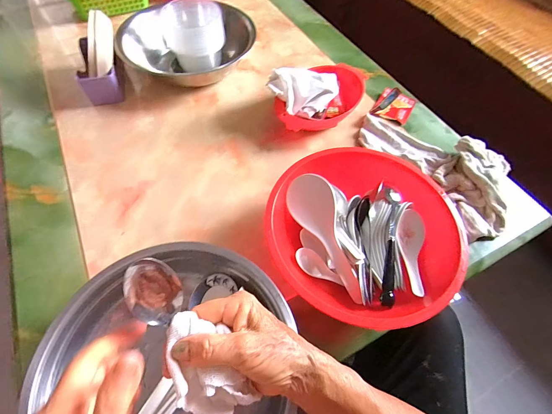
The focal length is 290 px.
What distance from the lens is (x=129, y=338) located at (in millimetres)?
231

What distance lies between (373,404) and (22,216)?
538 millimetres

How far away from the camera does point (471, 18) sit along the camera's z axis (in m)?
0.908

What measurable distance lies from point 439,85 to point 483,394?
38.02 inches

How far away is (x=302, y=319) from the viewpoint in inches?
16.80

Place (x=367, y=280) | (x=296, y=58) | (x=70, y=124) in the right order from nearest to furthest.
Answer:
(x=367, y=280)
(x=70, y=124)
(x=296, y=58)

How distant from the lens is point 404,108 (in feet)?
1.945

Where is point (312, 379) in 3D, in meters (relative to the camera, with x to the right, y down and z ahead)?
(0.030, 0.141, 0.238)

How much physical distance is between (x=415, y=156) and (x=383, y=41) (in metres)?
0.924

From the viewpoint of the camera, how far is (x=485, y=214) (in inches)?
18.26

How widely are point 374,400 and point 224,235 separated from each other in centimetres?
27.9

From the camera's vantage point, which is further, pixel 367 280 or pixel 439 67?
pixel 439 67

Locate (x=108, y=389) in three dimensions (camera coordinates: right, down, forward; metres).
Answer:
(-0.102, 0.112, 0.178)

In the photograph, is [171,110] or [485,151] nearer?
[485,151]

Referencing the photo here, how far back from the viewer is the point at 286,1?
83.6 cm

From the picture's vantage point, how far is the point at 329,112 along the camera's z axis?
560 millimetres

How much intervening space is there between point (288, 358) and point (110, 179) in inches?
16.74

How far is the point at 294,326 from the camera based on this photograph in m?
0.314

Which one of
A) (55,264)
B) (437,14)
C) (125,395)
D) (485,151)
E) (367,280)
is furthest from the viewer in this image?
(437,14)

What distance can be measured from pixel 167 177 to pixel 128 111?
0.197 meters

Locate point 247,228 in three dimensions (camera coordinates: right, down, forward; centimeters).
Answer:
(-4.4, 3.4, 44.5)

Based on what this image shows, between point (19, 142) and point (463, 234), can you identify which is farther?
point (19, 142)

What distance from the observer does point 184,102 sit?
591 millimetres
